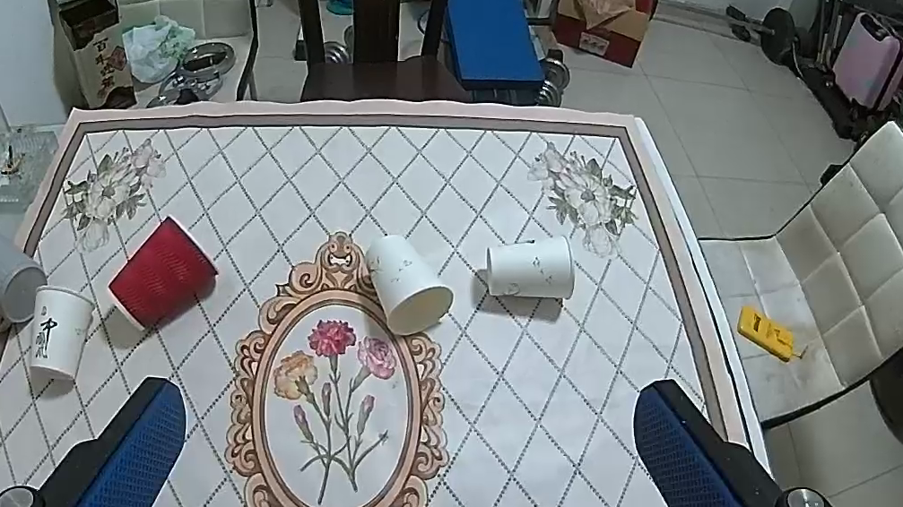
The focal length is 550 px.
Query: How wide is the printed white cup located at column 414, row 296, so I know how far to open the claw? A rough figure will do. Tell me briefly.
Result: 6 centimetres or so.
Query: Find the depth of the printed white cup located at column 414, row 296. A rough figure will do. Tell me briefly.
Result: Roughly 54 centimetres from the viewpoint.
Query: Give me the longest visible dimension of the printed white cup located at column 414, row 296. A rough figure will do. Tell me briefly.
Result: Somewhere around 11 centimetres.
Query: Camera-to-red cup located at column 166, row 275 range? A rough figure will do. Tell me briefly.
Result: I'd say 54 centimetres.
